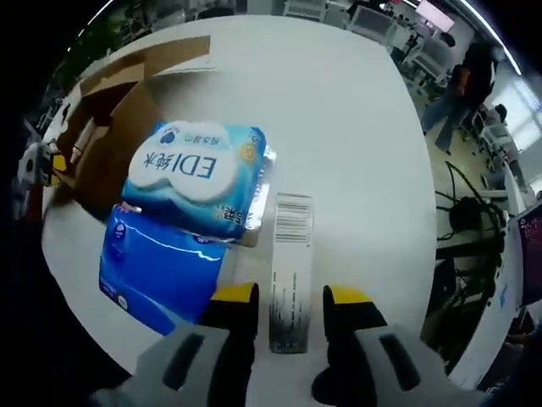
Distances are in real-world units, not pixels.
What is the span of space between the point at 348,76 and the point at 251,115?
0.238 m

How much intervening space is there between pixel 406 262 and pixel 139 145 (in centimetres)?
37.7

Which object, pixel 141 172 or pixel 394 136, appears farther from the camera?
pixel 394 136

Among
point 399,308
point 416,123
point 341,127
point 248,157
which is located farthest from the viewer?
point 416,123

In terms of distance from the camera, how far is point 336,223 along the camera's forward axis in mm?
185

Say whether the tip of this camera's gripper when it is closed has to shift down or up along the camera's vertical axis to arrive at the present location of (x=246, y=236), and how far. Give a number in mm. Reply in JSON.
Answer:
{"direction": "up", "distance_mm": 26}

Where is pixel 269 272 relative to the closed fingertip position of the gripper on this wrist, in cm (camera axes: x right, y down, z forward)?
(-2.5, 0.9, 3.7)

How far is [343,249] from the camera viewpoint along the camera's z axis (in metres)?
0.178

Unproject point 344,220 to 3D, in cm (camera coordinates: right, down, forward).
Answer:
(6.6, 1.5, 18.7)

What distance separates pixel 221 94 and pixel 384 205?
285 mm

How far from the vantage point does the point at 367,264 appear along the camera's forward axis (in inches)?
6.88

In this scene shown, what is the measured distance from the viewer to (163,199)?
11.5 centimetres

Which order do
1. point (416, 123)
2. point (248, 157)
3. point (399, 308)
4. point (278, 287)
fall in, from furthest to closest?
1. point (416, 123)
2. point (399, 308)
3. point (248, 157)
4. point (278, 287)

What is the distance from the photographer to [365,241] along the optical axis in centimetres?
18.2

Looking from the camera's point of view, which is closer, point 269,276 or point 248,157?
point 248,157

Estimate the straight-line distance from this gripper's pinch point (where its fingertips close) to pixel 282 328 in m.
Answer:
0.042

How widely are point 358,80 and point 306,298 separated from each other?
39.0 cm

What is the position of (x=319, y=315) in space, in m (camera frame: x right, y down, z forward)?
(0.037, 0.112, 0.157)

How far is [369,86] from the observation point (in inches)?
10.90

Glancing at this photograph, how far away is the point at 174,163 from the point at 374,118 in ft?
0.959

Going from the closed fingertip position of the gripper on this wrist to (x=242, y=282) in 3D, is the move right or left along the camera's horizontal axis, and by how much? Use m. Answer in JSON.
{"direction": "left", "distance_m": 0.052}

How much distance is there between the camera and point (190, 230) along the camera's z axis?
0.403 ft

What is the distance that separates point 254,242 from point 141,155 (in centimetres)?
13.7

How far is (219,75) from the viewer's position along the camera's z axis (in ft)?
0.803

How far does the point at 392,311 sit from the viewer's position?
0.528 ft

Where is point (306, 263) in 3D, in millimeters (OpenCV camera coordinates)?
(14, 36, 109)

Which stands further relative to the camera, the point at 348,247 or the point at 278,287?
the point at 348,247
